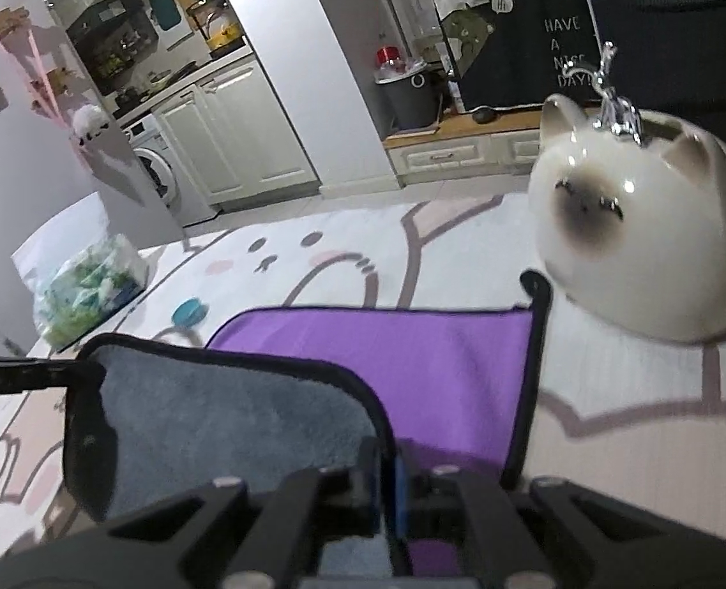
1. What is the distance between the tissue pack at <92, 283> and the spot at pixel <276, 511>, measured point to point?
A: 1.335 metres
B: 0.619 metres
B
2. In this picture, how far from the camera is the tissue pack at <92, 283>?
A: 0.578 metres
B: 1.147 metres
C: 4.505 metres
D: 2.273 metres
A
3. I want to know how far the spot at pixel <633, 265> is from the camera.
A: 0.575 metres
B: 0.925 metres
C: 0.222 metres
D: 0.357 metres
C
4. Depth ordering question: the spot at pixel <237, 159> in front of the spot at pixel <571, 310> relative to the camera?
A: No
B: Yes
A
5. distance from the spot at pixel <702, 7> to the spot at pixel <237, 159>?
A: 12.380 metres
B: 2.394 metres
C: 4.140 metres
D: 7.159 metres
B
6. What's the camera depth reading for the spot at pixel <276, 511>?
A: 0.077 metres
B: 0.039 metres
A
